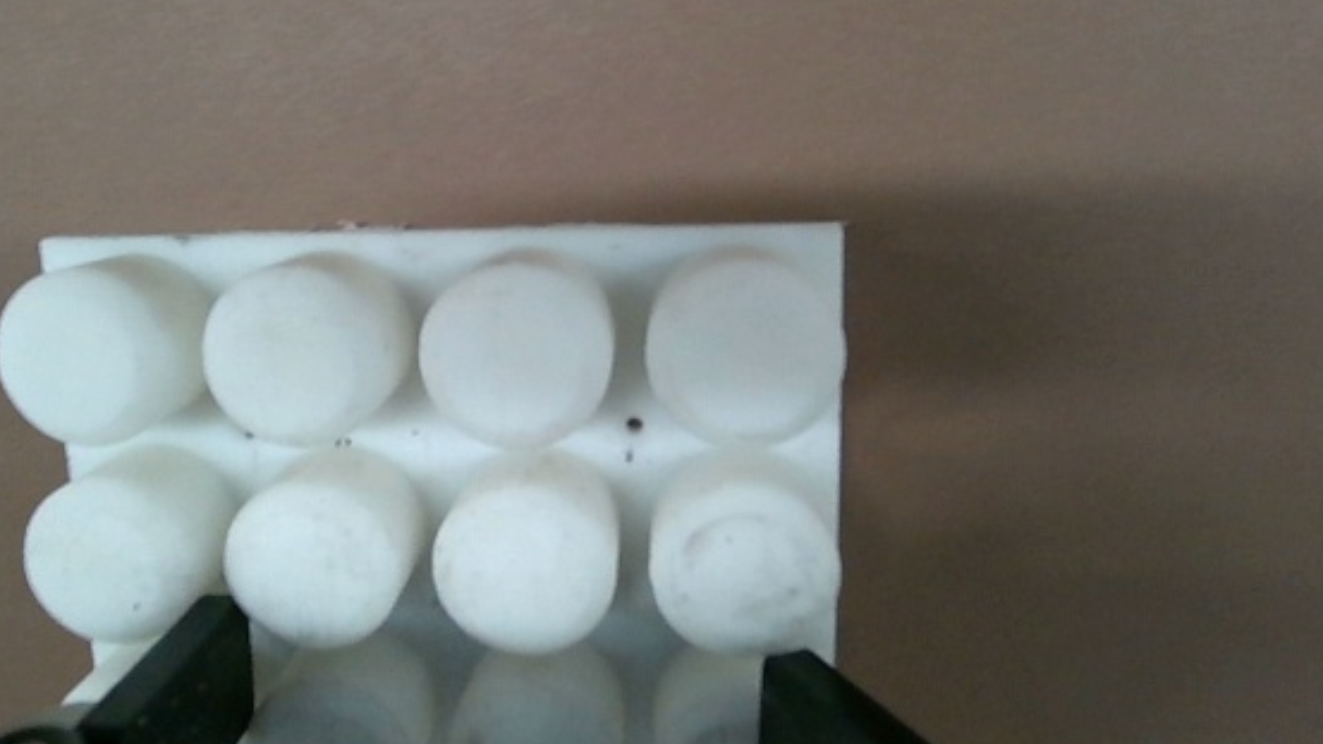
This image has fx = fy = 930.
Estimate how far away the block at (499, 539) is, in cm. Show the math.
Physical size ≈ 11.1 cm
Edges: (27, 539), (836, 539)
Apparent size = 836 - 27 = 809 px
Distance = focal length · physical size / apparent size = 930 · 11.1 / 809 = 12.8 cm
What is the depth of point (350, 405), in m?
0.125
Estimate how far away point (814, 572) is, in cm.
12.1
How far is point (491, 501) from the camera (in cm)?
12.4
